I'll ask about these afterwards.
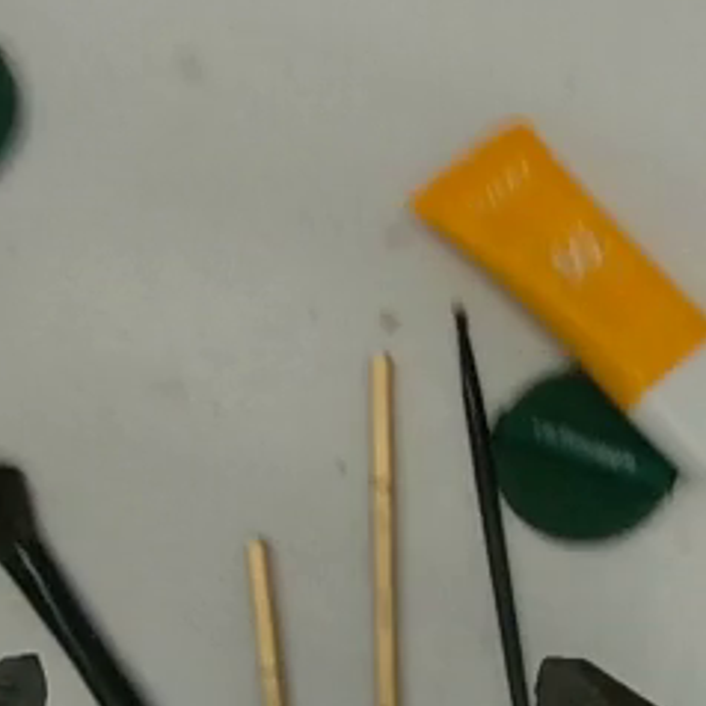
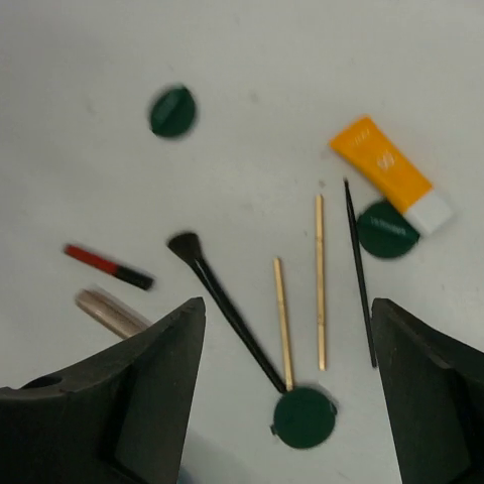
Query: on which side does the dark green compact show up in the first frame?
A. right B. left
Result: A
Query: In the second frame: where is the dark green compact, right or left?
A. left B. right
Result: B
